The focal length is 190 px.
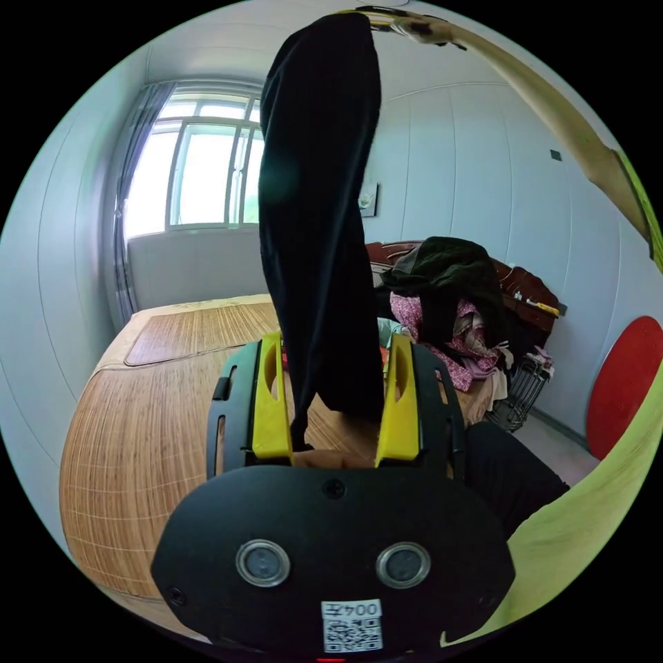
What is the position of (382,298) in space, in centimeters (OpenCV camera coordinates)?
(27.1, -20.9, 103.8)

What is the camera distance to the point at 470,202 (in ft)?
4.213

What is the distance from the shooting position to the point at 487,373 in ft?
2.303

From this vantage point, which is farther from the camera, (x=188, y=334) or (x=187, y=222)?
(x=187, y=222)

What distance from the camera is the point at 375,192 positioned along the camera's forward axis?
213.4 cm

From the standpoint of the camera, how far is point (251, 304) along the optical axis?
1.408m

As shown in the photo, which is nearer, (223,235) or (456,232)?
(456,232)

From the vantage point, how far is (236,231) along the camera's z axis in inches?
76.33

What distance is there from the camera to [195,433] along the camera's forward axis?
39.5cm

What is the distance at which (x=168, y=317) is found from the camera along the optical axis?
1.043m

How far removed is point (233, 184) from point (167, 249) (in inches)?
42.84

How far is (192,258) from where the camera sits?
67.68 inches

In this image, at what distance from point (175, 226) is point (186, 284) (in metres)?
0.676

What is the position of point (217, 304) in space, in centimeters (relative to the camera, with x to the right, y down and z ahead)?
(-90.1, -24.9, 135.7)

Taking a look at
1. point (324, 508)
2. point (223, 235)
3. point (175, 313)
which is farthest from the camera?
point (223, 235)

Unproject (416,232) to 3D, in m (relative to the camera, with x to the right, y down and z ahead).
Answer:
(0.934, -1.160, 1.869)

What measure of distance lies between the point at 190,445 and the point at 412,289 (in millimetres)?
1003

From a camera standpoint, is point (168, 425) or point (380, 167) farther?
point (380, 167)

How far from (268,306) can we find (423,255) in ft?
3.607

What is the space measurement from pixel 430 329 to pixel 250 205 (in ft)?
8.128

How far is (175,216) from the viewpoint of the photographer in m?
1.488

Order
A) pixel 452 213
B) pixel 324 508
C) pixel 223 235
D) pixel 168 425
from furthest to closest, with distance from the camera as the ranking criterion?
pixel 223 235 > pixel 452 213 > pixel 168 425 > pixel 324 508

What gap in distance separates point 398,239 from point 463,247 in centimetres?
148.1
